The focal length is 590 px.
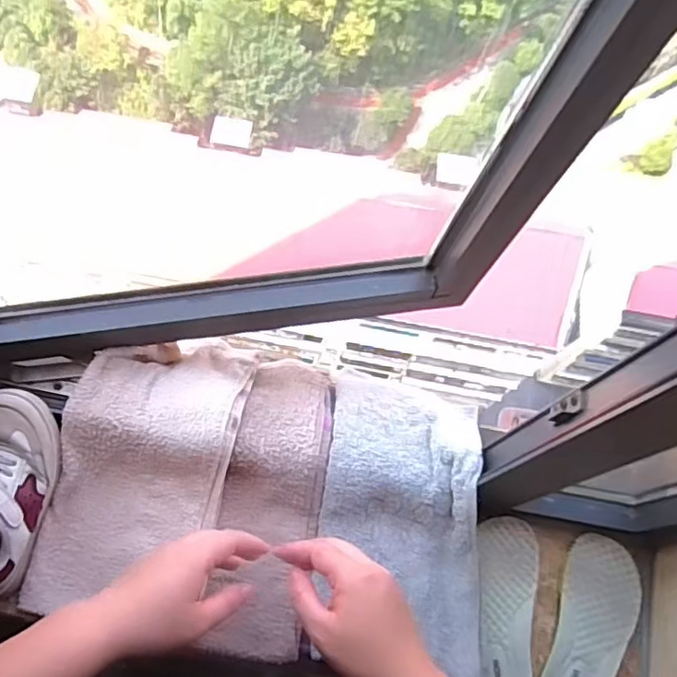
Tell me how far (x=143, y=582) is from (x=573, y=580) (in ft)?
1.406

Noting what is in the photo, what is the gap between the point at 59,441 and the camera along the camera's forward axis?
0.519 meters

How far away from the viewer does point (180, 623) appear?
390 mm

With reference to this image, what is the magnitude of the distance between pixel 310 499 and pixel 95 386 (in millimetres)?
239

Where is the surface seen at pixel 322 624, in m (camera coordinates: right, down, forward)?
(-0.014, 0.209, 0.411)

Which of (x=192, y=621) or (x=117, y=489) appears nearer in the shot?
(x=192, y=621)

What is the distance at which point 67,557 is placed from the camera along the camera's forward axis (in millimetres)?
498

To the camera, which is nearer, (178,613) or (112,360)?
(178,613)

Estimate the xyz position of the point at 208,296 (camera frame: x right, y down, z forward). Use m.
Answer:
(-0.138, -0.041, 0.598)

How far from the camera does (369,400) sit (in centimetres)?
63.7

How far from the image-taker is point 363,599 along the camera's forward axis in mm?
415

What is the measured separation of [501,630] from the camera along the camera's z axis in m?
0.573

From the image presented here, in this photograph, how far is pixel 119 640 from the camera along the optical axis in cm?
36.6

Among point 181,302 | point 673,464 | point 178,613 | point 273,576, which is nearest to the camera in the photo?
point 178,613

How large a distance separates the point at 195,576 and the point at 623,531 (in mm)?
449

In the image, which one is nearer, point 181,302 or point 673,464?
point 181,302

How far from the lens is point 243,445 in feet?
1.802

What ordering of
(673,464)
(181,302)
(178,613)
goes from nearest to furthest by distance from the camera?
(178,613)
(181,302)
(673,464)

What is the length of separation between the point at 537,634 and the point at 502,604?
0.137 feet

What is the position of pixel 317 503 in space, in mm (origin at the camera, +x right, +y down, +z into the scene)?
(-25, 161, 560)

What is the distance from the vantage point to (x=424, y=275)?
0.643m

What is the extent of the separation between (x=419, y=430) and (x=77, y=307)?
362 mm

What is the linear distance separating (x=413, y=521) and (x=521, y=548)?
117mm
